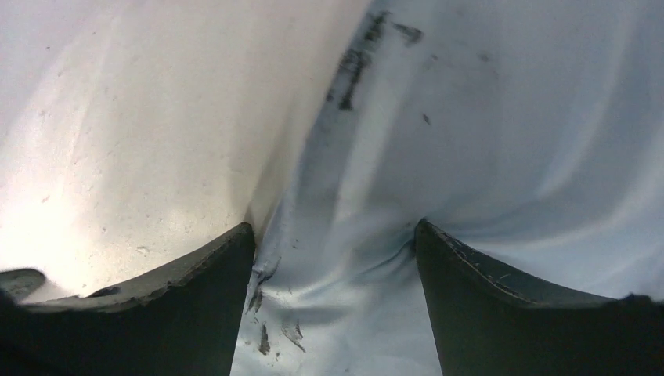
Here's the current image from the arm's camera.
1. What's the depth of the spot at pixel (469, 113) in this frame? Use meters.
0.134 m
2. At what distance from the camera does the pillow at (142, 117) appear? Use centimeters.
14.4 cm
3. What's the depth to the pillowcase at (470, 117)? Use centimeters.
13.5 cm
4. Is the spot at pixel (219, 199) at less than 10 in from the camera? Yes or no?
Yes
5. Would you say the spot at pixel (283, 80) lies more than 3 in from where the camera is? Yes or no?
Yes
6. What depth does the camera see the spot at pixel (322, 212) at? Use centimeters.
14.4 cm
